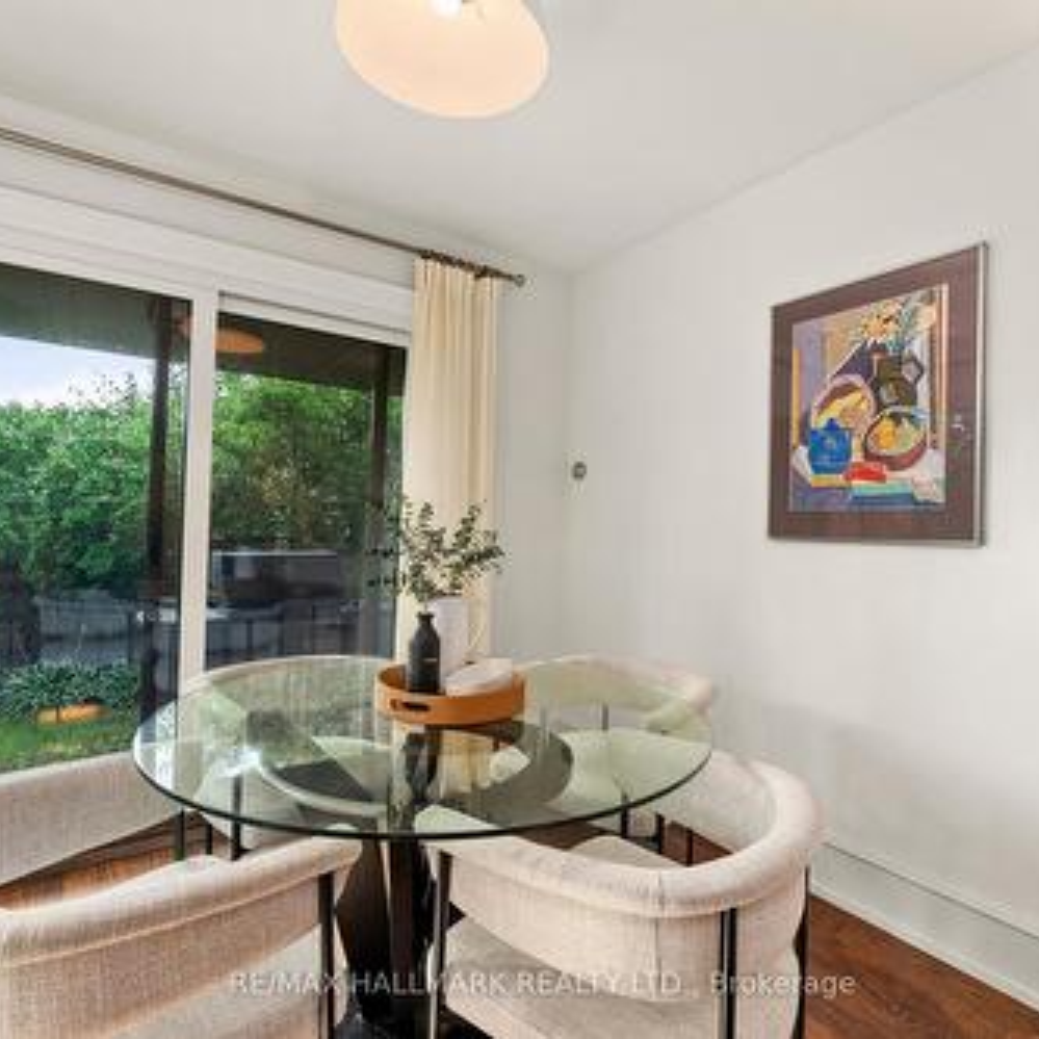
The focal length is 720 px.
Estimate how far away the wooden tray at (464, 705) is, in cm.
173.0
